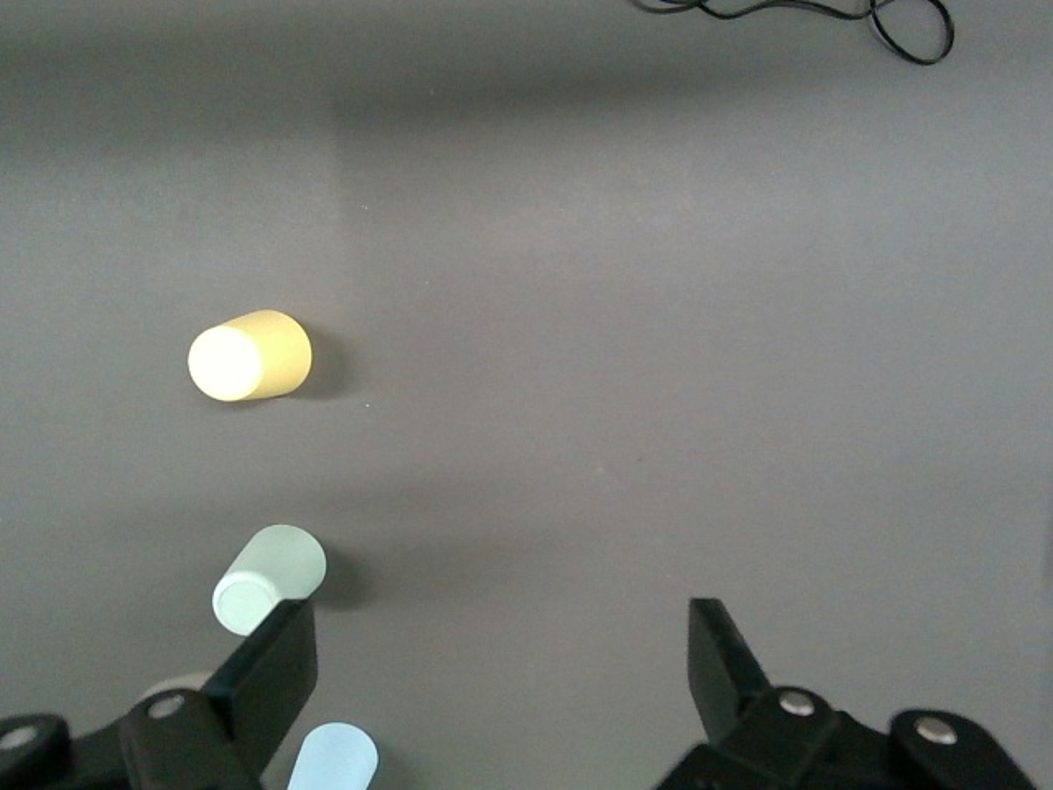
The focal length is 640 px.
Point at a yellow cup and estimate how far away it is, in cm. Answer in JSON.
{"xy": [245, 356], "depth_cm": 47.8}
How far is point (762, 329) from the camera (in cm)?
56.2
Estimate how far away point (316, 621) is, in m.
0.60
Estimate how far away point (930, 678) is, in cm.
62.1
